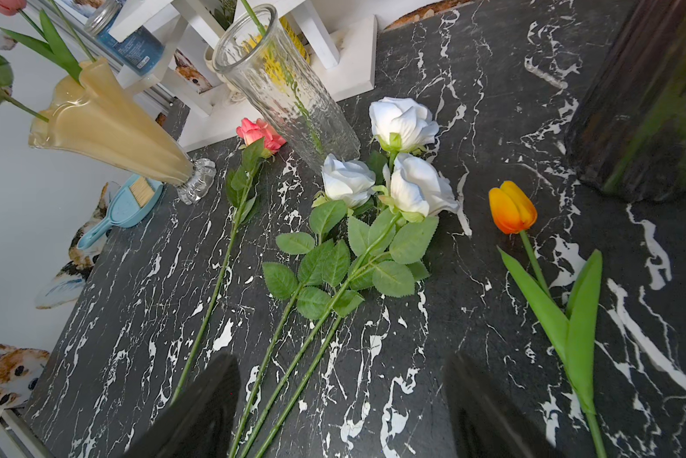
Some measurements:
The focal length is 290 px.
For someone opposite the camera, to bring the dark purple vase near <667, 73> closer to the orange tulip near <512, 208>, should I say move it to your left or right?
right
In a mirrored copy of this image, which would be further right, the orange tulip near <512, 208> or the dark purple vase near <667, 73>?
the orange tulip
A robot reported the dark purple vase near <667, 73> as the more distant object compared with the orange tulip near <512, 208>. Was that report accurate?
no
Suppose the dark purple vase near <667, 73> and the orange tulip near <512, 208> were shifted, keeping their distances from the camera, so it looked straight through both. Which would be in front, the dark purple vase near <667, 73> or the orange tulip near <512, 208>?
the dark purple vase
